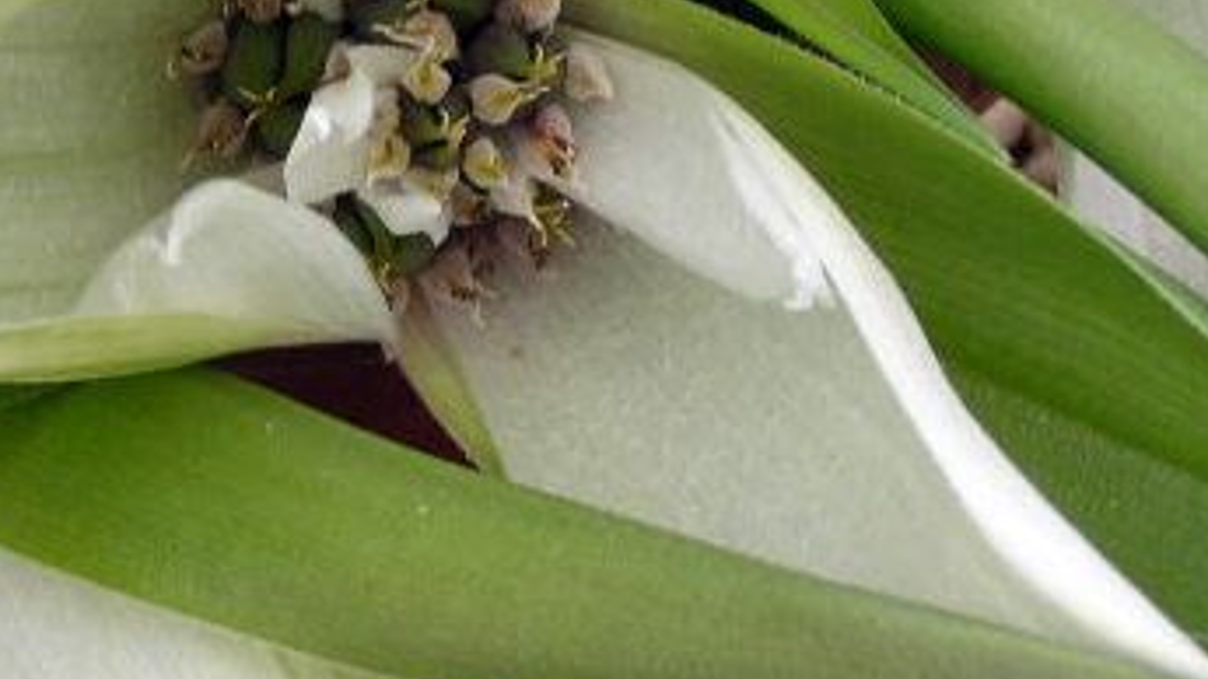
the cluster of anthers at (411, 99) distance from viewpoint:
23.2 cm
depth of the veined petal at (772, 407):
22.8 cm
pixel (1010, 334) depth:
22.7 cm
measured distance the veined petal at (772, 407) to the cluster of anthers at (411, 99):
2.7 cm
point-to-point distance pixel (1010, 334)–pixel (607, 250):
2.6 cm
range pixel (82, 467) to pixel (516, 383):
2.8 cm
